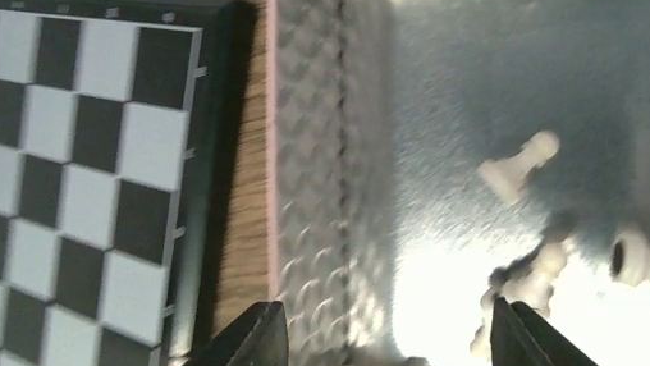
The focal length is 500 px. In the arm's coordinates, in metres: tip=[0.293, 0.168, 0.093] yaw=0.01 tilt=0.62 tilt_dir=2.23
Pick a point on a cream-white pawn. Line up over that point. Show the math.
Cream-white pawn: at (506, 174)
Where the gripper would land: (477, 267)
Error right in the image ≈ 0.010 m
Error up in the image ≈ 0.031 m
Image right, in the arm's axes = (cos(yaw), sin(yaw)) = (cos(0.01), sin(0.01)) = (1.000, 0.010)
Image up, in the arm's axes = (-sin(yaw), cos(yaw)) = (-0.010, 1.000)
Move = error right * image right + error up * image up = 0.010 * (1.000, 0.010) + 0.031 * (-0.010, 1.000) = (0.010, 0.031) m
Target = tip + move = (0.293, 0.168) + (0.010, 0.031) = (0.303, 0.199) m
Distance to move = sqrt(0.010^2 + 0.031^2) = 0.033 m
Lined up before the move (within 0.02 m)? 0.033 >= 0.02, so no
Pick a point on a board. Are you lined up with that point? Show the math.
Board: at (108, 91)
Where the gripper would land: (477, 267)
Error right in the image ≈ -0.153 m
Error up in the image ≈ 0.065 m
Image right, in the arm's axes = (cos(yaw), sin(yaw)) = (cos(0.01), sin(0.01)) = (1.000, 0.010)
Image up, in the arm's axes = (-sin(yaw), cos(yaw)) = (-0.010, 1.000)
Move = error right * image right + error up * image up = -0.153 * (1.000, 0.010) + 0.065 * (-0.010, 1.000) = (-0.154, 0.063) m
Target = tip + move = (0.293, 0.168) + (-0.154, 0.063) = (0.139, 0.231) m
Distance to move = sqrt((-0.154)^2 + 0.063^2) = 0.166 m
Lined up (within 0.02 m)? 0.166 >= 0.02, so no
